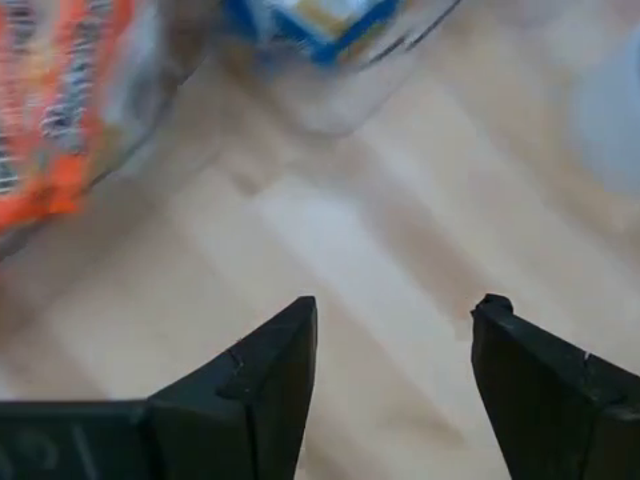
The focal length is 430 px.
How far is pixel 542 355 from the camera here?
6.8 centimetres

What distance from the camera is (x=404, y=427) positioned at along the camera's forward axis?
0.812 feet

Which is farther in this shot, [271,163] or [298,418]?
[271,163]

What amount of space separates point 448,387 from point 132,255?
0.675 ft

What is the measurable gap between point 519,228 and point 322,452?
18.5cm

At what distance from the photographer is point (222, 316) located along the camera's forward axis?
0.259m

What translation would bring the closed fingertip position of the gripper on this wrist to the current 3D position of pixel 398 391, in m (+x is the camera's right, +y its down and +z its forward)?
(0.027, 0.071, 0.144)

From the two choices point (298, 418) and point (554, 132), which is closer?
point (298, 418)

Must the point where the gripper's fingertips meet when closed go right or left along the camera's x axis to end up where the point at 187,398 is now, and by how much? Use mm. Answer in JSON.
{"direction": "left", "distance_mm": 38}

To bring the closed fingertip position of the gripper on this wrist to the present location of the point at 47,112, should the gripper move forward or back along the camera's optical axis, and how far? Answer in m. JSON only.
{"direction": "forward", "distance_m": 0.068}

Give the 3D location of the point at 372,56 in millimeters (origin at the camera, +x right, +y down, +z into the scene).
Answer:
(37, -126, 292)

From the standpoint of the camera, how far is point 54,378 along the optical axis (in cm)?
25.1

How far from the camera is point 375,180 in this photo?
0.276 meters

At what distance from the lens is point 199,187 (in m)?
0.273

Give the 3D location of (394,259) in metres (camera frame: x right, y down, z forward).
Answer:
(0.047, 0.012, 0.267)

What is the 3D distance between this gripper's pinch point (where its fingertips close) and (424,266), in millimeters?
165

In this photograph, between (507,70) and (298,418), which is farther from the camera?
(507,70)

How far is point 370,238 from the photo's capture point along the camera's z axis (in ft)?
0.883

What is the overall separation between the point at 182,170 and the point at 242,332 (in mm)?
108

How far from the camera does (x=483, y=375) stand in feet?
0.292

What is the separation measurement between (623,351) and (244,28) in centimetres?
31.9

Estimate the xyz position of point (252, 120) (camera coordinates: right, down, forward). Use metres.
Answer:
(-0.043, -0.077, 0.282)

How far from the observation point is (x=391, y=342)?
257 millimetres

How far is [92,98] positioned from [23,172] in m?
0.041

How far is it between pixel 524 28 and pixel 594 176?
0.388ft
